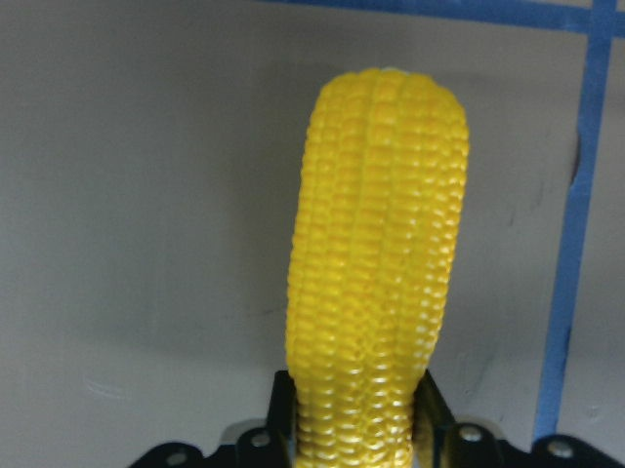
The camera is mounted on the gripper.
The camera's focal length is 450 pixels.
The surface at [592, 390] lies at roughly 19 cm from the camera.
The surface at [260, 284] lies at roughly 18 cm from the camera.
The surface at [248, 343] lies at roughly 18 cm from the camera.
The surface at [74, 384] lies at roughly 18 cm from the camera.
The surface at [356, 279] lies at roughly 13 cm from the camera.
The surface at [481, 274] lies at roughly 18 cm from the camera.
